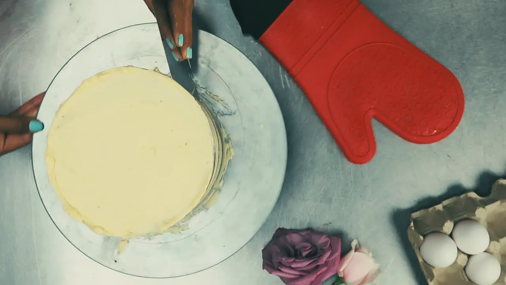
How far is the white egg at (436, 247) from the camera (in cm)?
45.4
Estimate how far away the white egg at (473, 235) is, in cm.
45.3
